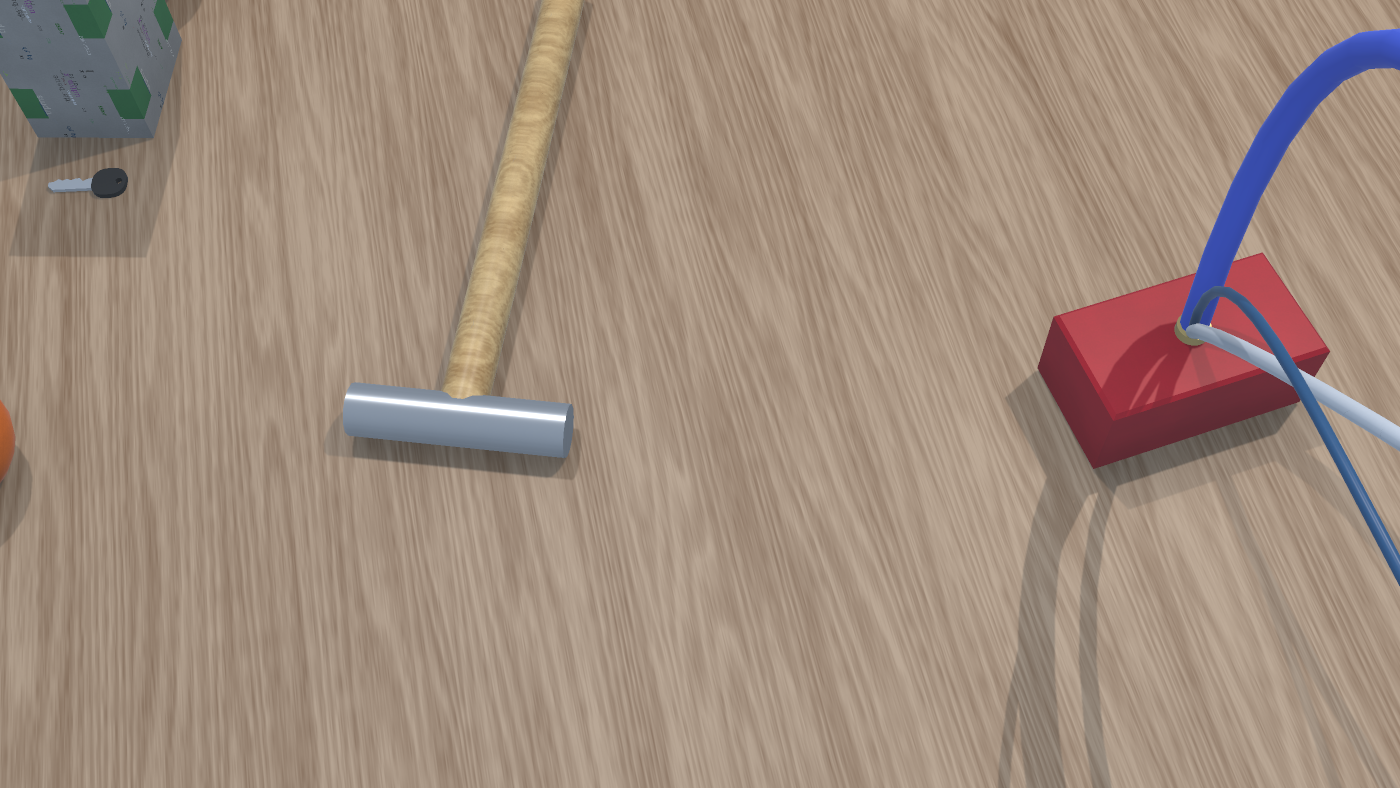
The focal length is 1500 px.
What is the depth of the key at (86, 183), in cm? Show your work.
Actual size ≈ 4.4 cm
Opposite edges: (50, 183), (127, 183)
Apparent size = 127 - 50 = 77 px
Distance = focal length * actual size / apparent size = 1500 * 4.4 / 77 = 85.7 cm
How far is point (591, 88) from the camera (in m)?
0.88
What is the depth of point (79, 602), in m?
0.71
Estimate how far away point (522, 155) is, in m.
0.82
